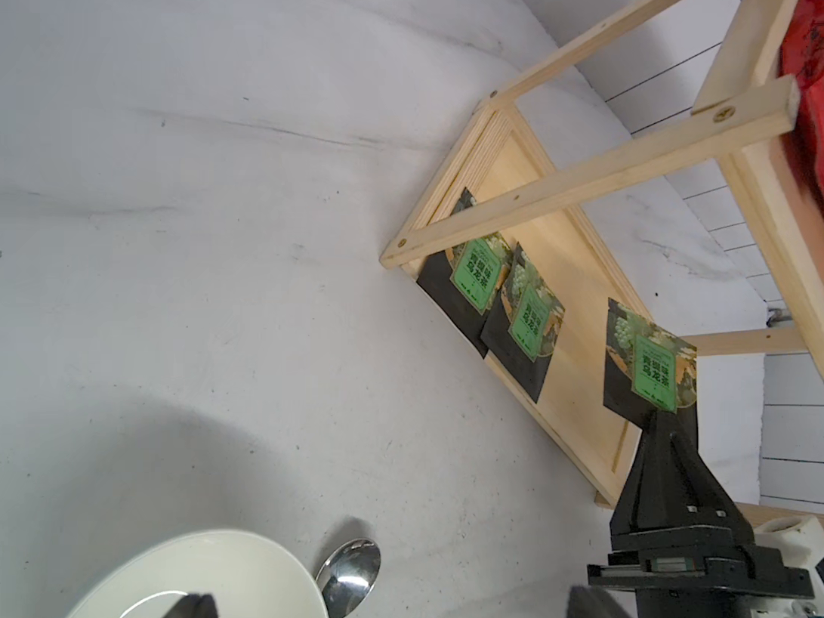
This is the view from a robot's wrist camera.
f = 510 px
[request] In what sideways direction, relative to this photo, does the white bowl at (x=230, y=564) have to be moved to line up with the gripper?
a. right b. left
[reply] a
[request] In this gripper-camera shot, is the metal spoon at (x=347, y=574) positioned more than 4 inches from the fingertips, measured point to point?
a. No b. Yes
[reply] b
